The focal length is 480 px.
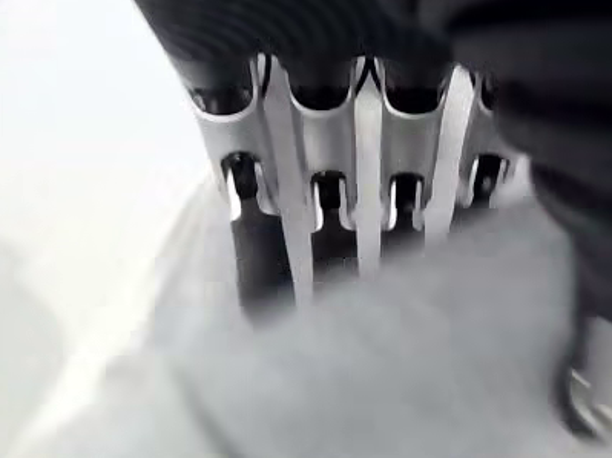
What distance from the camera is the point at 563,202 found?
0.079 meters

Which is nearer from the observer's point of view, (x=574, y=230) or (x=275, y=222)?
(x=574, y=230)

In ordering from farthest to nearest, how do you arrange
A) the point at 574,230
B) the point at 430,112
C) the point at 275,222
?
1. the point at 275,222
2. the point at 430,112
3. the point at 574,230

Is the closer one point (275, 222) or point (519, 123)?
point (519, 123)

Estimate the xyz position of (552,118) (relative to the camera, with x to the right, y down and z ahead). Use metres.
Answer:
(0.036, -0.016, 0.068)

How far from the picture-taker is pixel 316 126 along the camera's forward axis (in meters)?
0.123

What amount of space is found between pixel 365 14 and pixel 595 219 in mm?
51

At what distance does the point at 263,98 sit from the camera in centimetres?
11.8

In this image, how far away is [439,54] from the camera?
0.296 feet

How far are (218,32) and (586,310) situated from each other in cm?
10.2

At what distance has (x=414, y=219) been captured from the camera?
0.141 metres

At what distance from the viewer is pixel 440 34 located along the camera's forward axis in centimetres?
6.8

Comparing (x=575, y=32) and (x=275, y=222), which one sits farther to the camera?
(x=275, y=222)

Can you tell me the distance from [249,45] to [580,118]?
0.056m

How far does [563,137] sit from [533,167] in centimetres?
1.3

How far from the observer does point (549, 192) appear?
0.081 meters

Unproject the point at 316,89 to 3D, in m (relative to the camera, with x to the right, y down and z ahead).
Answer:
(0.003, -0.032, 0.115)

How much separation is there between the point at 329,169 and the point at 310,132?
0.014 meters

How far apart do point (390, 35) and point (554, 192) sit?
0.039 m

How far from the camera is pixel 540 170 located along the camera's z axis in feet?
0.259

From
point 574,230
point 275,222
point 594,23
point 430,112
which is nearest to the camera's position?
point 594,23

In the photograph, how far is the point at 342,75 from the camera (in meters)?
0.110

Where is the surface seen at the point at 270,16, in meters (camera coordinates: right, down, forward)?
(-0.005, -0.034, 0.081)
